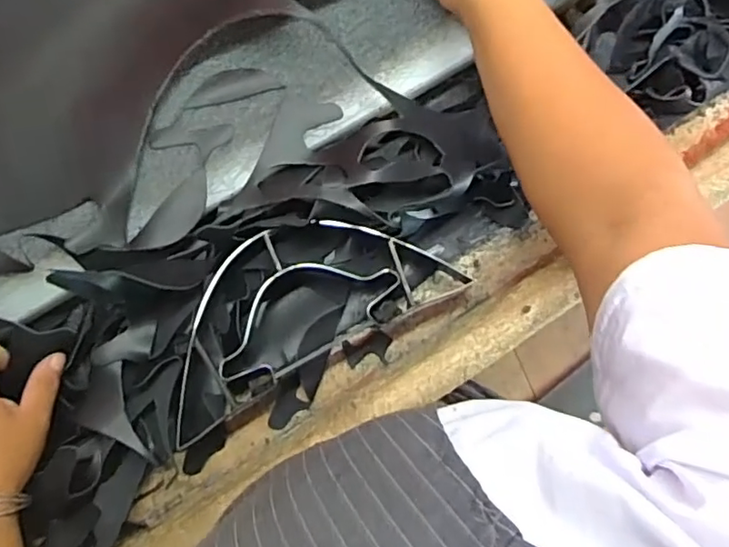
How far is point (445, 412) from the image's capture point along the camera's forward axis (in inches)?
12.53

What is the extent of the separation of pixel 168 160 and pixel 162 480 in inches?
10.29

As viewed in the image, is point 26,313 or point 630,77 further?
point 630,77

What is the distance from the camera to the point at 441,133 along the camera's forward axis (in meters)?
0.507

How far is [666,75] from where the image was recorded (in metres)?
0.546

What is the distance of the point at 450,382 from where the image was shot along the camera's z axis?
0.479 metres

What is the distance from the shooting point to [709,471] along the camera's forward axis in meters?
0.224

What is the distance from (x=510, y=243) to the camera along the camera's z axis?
530 mm

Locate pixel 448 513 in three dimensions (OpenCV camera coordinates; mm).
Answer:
(36, 104, 257)

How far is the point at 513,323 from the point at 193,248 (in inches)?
10.62

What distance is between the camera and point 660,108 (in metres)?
0.545

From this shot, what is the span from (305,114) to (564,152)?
0.215 meters

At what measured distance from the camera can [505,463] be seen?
26.7 cm

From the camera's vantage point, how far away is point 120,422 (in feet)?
1.503

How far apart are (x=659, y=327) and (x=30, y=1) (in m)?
0.524

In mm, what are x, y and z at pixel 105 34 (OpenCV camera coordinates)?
(-214, -198, 491)

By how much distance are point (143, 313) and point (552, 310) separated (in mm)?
338

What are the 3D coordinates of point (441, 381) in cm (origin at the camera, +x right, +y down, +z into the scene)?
(6.2, 8.7, 47.9)

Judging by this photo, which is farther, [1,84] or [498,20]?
[1,84]

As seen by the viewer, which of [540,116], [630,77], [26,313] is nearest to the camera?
[540,116]

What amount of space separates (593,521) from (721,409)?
0.069 m

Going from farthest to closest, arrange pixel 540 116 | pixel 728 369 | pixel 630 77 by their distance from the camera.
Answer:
pixel 630 77 > pixel 540 116 > pixel 728 369

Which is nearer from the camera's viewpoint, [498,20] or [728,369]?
[728,369]
